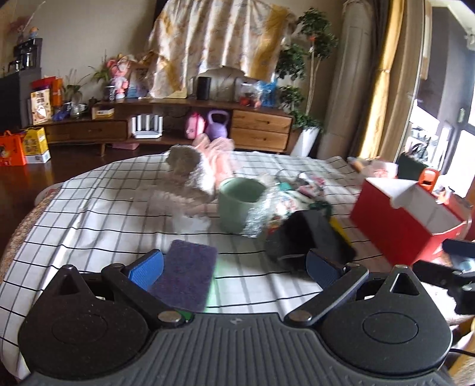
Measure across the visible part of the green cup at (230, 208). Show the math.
True size: about 10.1 cm
Opposite edges: (221, 226), (247, 178)
Apparent size = sqrt((247 - 221)^2 + (226 - 178)^2) = 55 px
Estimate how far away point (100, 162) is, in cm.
158.7
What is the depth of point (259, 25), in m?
1.507
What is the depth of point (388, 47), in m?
1.206
